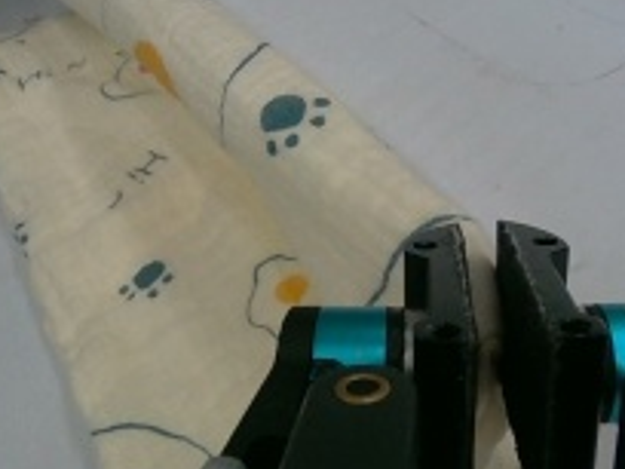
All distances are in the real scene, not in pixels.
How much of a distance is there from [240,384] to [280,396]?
96 mm

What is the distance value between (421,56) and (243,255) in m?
0.091

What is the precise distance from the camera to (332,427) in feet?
0.207

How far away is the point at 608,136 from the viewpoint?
6.96 inches

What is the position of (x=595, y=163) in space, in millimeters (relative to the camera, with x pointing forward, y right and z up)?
(173, 77, 19)

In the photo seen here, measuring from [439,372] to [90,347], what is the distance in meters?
0.147

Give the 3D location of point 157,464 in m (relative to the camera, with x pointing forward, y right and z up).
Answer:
(0.165, -0.037, -0.056)

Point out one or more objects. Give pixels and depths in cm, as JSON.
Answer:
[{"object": "cloth", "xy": [176, 179], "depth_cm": 22.9}]

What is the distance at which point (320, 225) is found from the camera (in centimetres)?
16.7

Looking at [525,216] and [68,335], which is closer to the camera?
[525,216]

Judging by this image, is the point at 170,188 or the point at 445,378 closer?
the point at 445,378

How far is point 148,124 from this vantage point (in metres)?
0.252

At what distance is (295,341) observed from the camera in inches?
3.31

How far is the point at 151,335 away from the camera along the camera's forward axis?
19.2cm

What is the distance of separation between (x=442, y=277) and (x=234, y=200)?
0.438 feet

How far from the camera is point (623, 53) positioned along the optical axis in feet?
0.630

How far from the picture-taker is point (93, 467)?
0.177 m

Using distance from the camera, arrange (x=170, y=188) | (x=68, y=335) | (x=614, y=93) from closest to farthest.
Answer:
(x=614, y=93), (x=68, y=335), (x=170, y=188)
